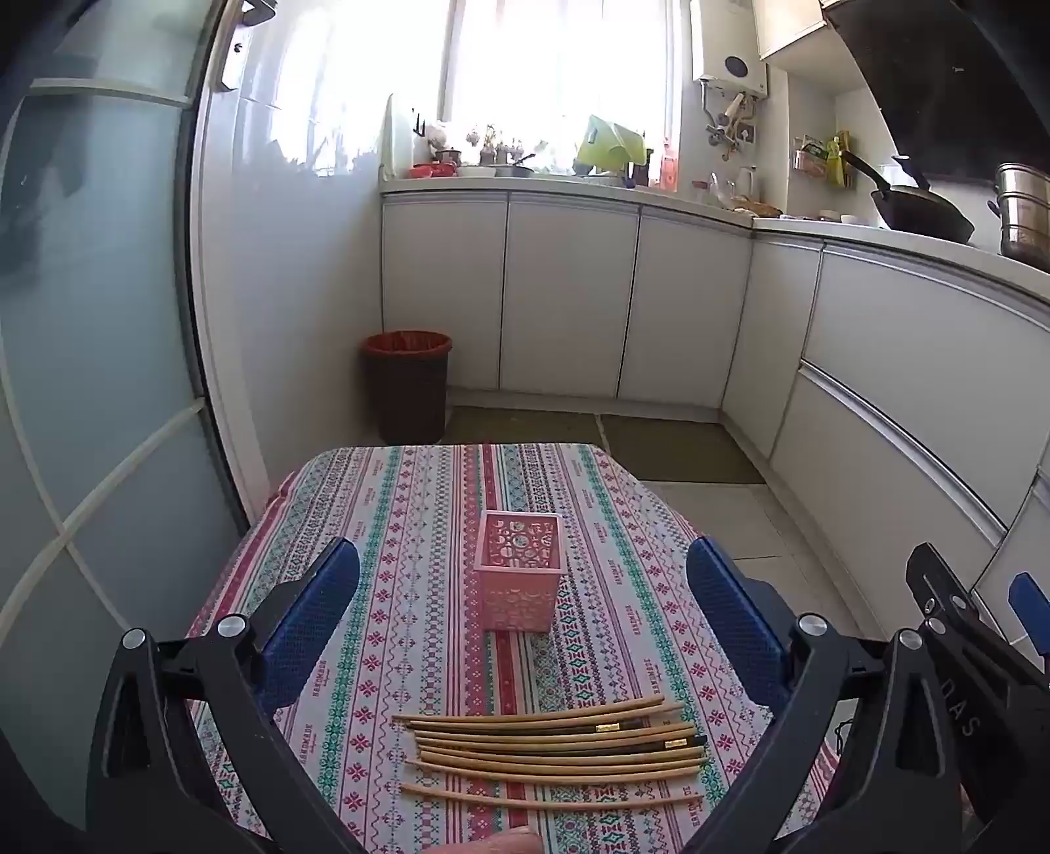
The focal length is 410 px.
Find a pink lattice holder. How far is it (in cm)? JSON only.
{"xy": [516, 594], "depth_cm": 33.4}
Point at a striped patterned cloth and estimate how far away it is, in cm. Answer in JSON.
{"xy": [406, 648], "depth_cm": 33.6}
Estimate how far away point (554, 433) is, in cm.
129.0
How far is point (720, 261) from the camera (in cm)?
112.1
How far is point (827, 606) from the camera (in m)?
0.65
